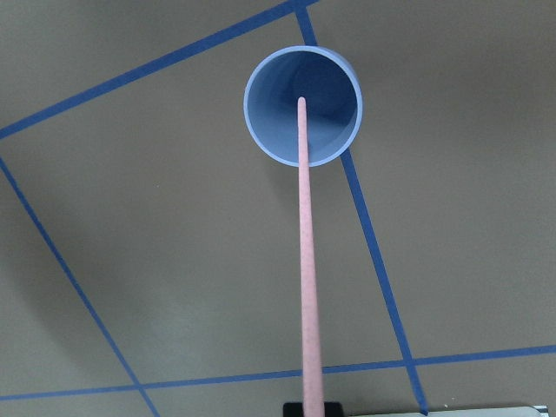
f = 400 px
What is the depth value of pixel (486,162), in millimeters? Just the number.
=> 350
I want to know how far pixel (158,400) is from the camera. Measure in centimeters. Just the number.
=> 61.1
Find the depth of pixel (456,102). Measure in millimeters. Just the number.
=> 336
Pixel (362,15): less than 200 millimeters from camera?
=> No
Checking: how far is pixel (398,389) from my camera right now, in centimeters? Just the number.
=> 48.4
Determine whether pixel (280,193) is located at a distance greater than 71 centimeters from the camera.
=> No
